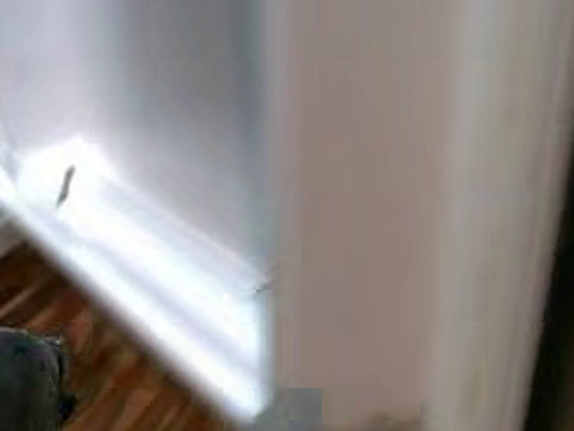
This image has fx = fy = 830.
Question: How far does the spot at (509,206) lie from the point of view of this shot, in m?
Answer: About 0.255 meters from the camera.

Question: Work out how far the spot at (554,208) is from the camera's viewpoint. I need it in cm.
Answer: Somewhere near 25.6 centimeters.

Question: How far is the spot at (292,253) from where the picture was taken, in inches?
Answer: Maybe 10.7 inches.

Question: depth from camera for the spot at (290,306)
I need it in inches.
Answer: It's about 11.1 inches away.

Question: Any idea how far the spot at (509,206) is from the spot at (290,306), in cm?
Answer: It's about 8.0 centimeters.

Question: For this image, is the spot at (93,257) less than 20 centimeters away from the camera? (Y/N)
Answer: N

